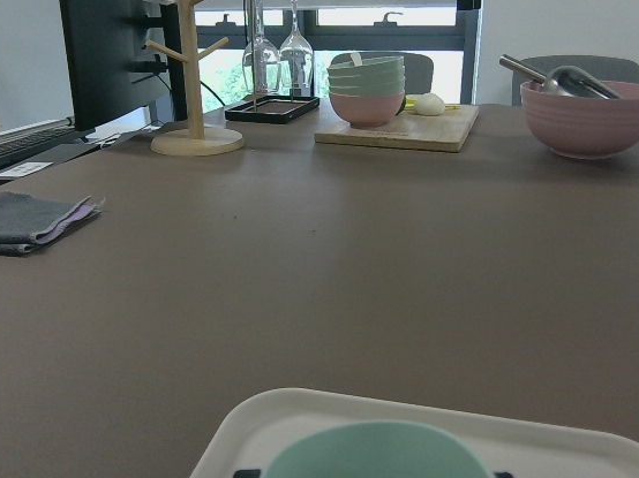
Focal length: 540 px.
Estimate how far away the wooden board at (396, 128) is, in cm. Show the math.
Physical size ≈ 24.3 cm
Endpoints: (324, 128), (470, 128)
Size in the image = 470 − 324 = 146 px
Depth = focal length × physical size / size in the image = 540 × 24.3 / 146 = 89.9 cm
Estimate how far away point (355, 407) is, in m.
0.287
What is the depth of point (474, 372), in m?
0.326
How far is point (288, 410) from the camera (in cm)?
28.9
